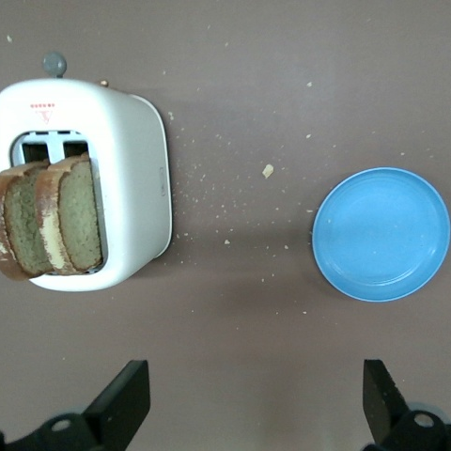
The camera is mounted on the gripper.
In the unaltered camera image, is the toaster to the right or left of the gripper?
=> left
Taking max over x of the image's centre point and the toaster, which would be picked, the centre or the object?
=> the centre
